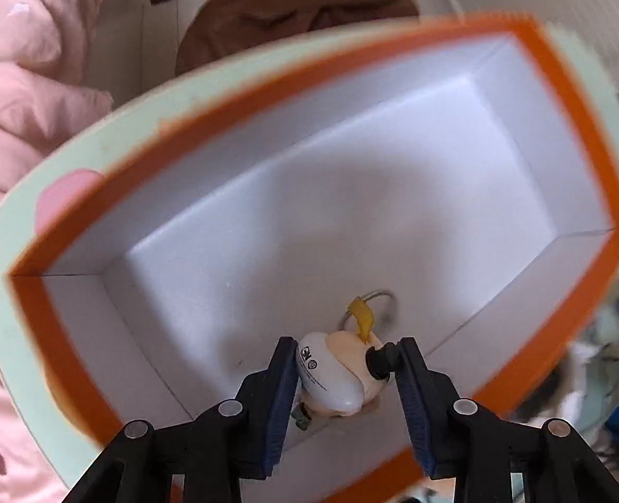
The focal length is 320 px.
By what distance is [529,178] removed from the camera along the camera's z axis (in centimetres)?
16.4

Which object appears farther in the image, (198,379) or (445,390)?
(198,379)

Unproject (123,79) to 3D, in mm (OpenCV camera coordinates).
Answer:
(-393, -354, 513)

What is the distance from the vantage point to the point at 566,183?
0.444 feet

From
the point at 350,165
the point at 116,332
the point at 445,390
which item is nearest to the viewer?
the point at 445,390

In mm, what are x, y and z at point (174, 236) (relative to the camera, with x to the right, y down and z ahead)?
(-63, -7, 139)

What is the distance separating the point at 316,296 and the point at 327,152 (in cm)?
6.9

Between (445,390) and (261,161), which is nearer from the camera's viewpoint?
(445,390)

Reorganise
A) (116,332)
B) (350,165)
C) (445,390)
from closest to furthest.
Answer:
(445,390)
(116,332)
(350,165)

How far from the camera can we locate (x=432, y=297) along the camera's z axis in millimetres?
155

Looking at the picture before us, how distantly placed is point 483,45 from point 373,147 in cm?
8.4

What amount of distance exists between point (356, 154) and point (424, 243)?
5.6cm

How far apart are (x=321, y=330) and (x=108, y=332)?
9.7cm

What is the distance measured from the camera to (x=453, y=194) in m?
0.160

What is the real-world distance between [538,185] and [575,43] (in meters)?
0.229

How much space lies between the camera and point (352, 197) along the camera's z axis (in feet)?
0.498

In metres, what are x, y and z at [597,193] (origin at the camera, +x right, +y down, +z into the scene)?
(0.149, -0.033, 0.116)

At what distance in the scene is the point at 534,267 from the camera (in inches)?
6.14

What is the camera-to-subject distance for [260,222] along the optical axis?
0.477 ft

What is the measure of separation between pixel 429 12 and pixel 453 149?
897mm

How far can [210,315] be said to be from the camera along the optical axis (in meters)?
0.140

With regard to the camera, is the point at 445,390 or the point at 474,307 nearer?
the point at 445,390

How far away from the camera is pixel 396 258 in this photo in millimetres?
154
